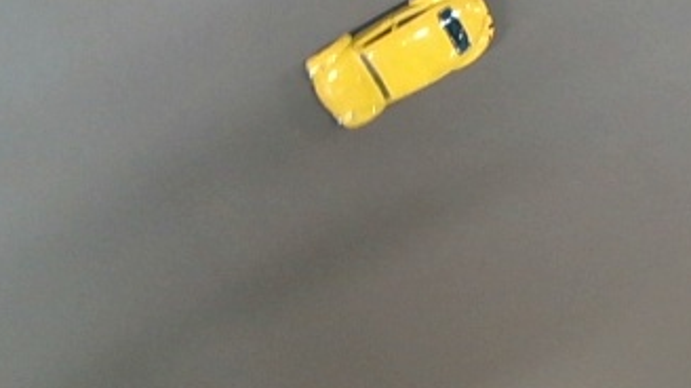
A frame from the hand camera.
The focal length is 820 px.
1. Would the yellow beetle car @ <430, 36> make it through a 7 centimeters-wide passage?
Yes.
